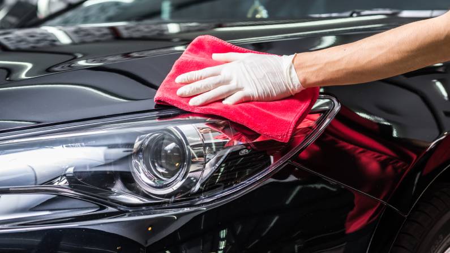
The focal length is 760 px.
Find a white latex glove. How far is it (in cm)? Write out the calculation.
Position in the image: (241, 79)
Endpoints: (175, 81), (296, 74)
Apparent size = √((296 − 175)² + (81 − 74)²) = 121 px
Actual size ≈ 20.0 cm
Distance from the camera = focal length × actual size ÷ apparent size = 760 × 20.0 ÷ 121 = 125.6 cm
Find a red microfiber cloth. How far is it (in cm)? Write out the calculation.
Position in the image: (240, 113)
Endpoints: (172, 66), (299, 121)
Apparent size = √((299 − 172)² + (121 − 66)²) = 138 px
Actual size ≈ 21.8 cm
Distance from the camera = focal length × actual size ÷ apparent size = 760 × 21.8 ÷ 138 = 120.1 cm
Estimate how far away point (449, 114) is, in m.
1.288
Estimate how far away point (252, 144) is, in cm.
117.6
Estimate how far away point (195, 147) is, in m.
1.151
